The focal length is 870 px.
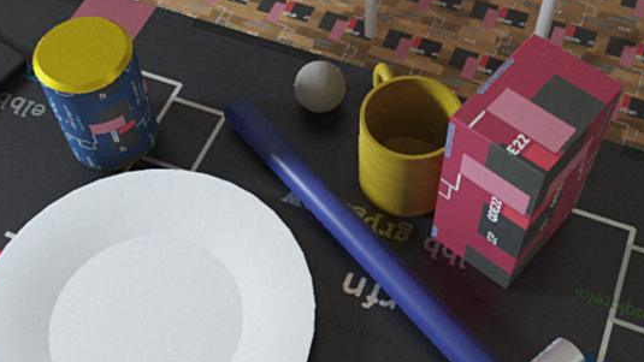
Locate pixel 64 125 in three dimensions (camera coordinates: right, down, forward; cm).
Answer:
(-20.0, -4.3, 67.1)

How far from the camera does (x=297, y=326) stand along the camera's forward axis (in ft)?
2.027

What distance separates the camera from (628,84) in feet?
6.345

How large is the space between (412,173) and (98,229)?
24.6cm

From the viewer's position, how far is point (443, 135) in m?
0.688

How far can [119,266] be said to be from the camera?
0.661 meters

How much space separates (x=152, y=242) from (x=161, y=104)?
0.138 metres

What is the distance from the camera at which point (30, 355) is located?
62.0 cm

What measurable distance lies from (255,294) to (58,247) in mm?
158

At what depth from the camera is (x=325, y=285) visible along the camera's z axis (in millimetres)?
652

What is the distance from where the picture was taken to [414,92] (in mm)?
666

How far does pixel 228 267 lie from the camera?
0.658 m

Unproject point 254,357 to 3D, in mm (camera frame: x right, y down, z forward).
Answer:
(-48, 124, 614)
